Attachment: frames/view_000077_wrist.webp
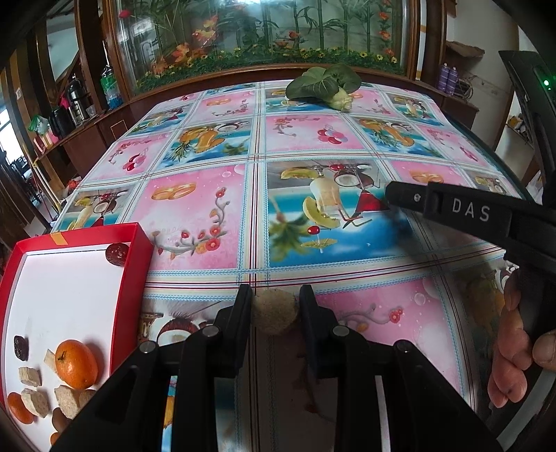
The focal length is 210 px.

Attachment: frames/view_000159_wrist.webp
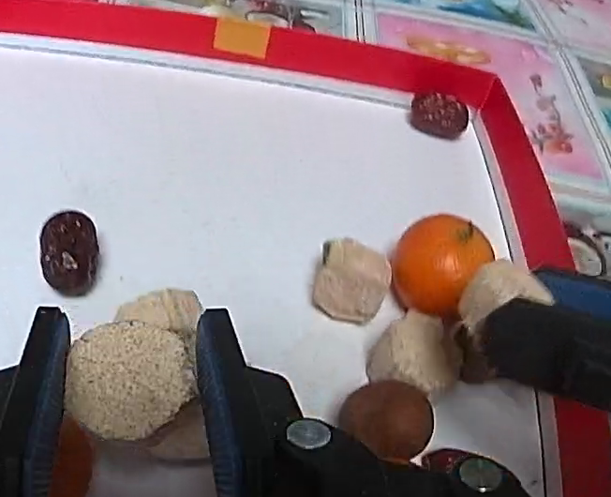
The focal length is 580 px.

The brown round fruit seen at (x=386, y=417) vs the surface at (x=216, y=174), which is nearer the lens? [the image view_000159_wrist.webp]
The brown round fruit seen at (x=386, y=417)
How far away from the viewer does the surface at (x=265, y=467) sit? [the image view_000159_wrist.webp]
0.076 m
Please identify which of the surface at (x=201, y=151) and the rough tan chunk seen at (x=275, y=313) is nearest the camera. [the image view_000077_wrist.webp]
The rough tan chunk seen at (x=275, y=313)
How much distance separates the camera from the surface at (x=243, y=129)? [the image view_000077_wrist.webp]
0.286 m
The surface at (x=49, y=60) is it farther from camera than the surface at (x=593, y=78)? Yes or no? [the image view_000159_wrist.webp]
No
